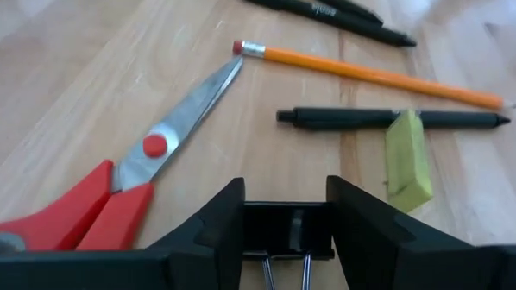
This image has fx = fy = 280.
> If this photo were mirrored horizontally, would the red-handled scissors appear to the left or right of the yellow-green eraser?
right
> Seen from the camera, does reaching the yellow-green eraser from its right put the hand between the red-handled scissors and the yellow-green eraser?
no
